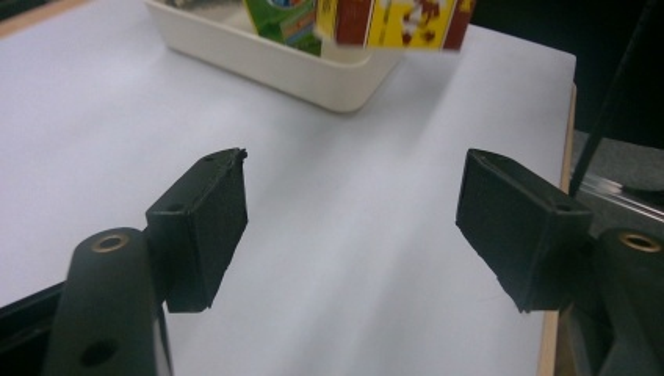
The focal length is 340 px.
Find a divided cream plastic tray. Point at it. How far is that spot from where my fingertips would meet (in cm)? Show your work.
Where the fingertips would meet: pixel (346, 173), depth ≈ 10.8 cm
Divided cream plastic tray: pixel (335, 80), depth ≈ 24.9 cm
Forward = object depth - fingertip depth = 24.9 - 10.8 = 14.1 cm
Right of the fingertips ≈ -0.2 cm
Down from the fingertips ≈ -7.4 cm
Total distance = sqrt(forward^2 + right^2 + down^2) = sqrt(14.1^2 + (-0.2)^2 + (-7.4)^2) = 15.9 cm
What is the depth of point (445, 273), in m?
0.201
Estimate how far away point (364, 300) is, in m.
0.188
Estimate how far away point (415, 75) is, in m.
0.326
